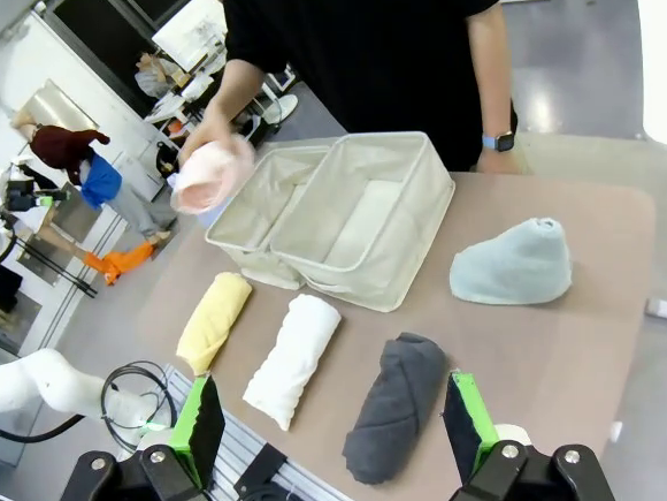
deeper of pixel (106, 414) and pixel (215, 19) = pixel (215, 19)
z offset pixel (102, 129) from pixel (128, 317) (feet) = 2.1
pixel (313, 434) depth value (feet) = 2.1
